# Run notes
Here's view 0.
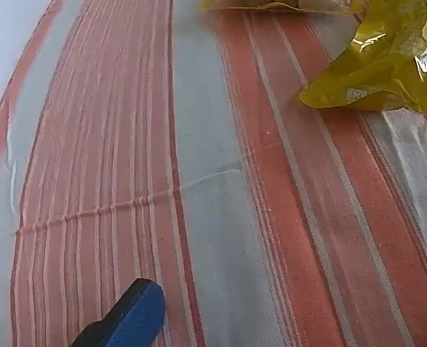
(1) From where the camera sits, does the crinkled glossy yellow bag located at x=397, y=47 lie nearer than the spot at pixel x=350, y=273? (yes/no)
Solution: No
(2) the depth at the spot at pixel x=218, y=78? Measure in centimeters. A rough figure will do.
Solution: 18
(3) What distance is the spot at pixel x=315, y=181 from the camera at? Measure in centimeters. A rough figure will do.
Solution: 13
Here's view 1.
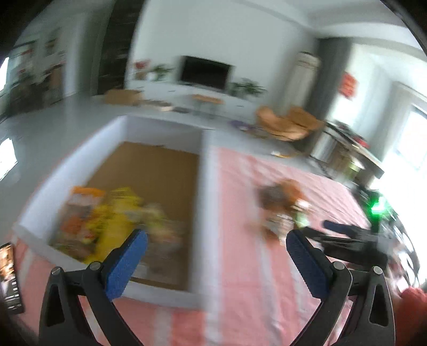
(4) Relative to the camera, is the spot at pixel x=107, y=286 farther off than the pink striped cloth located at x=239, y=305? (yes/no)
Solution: No
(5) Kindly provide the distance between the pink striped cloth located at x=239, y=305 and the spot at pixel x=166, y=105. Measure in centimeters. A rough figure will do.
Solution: 267
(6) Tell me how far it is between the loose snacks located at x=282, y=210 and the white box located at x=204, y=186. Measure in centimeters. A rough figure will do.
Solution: 24
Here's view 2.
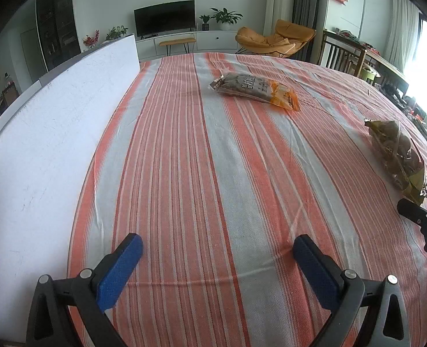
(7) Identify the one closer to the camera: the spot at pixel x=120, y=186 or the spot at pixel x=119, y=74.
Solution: spot at pixel x=120, y=186
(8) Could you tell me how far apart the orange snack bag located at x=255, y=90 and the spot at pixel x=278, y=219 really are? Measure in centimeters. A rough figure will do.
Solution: 18
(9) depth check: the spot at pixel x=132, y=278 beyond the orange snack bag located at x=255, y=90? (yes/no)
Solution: No
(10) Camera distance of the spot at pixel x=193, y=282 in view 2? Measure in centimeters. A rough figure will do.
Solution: 9
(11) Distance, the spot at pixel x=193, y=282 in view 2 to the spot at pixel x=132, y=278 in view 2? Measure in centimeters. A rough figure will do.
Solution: 4
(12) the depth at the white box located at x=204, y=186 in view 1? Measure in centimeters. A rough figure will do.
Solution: 29
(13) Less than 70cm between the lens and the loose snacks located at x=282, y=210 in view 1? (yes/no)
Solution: Yes
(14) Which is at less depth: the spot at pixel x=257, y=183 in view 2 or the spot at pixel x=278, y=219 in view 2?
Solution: spot at pixel x=278, y=219 in view 2
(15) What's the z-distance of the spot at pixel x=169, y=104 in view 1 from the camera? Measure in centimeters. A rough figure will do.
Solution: 239
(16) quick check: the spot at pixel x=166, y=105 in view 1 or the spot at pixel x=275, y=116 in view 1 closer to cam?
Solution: spot at pixel x=275, y=116 in view 1
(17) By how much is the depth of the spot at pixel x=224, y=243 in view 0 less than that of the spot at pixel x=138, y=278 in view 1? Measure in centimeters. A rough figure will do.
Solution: 9
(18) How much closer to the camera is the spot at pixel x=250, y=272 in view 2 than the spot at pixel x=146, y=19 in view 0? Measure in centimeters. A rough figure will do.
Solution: 14
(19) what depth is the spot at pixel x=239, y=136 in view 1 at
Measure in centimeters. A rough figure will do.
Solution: 215
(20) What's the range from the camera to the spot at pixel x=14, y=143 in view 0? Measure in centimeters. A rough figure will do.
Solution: 19
